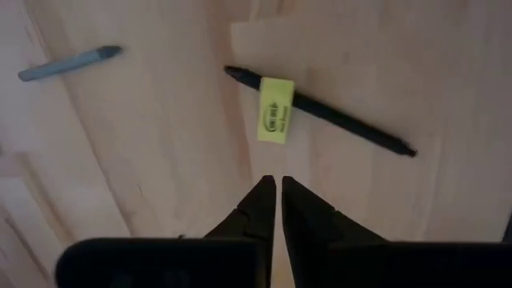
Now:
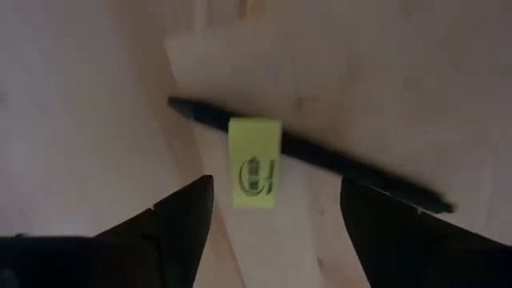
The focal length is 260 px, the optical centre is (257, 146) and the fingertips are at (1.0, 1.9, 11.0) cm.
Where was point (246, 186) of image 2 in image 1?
[267, 124]
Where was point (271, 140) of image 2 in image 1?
[286, 92]
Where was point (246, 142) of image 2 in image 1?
[269, 92]
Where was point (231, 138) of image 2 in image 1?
[261, 92]
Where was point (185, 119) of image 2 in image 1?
[234, 81]
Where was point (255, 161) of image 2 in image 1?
[274, 106]
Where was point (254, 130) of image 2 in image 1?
[275, 84]
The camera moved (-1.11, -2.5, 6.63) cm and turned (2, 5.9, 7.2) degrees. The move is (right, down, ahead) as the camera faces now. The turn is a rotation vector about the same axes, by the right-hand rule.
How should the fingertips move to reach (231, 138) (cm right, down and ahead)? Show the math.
In image 1: (261, 92)
Lens distortion: small
With the camera's turn undone = (261, 92) rotated by (-2, -5.9, -7.2) degrees = (228, 103)
Disparity in y = 103 - 138 = -35 px
Pixels from centre = 103 - 146 = -43 px
Depth = (focal length * move down - pixels from centre * move ahead) / disparity = (260 * (-2.5) - (-43) * 6.63) / (-35) = (-650 - (-285.09)) / (-35) = -364.91 / (-35) = 10.4 cm
Right of the camera = (x - centre x) * depth / focal length = (231 - 257) * 10.4 / 260 = -1.0 cm
Down from the camera = (y - centre y) * depth / focal length = (138 - 146) * 10.4 / 260 = -0.3 cm
From the fingertips = (right, down, depth) - fingertips = (-1.0, -0.3, 10.4) - (1.0, 1.9, 11.0) = (-2.0, -2.2, -0.6) cm
Between the fingers? no
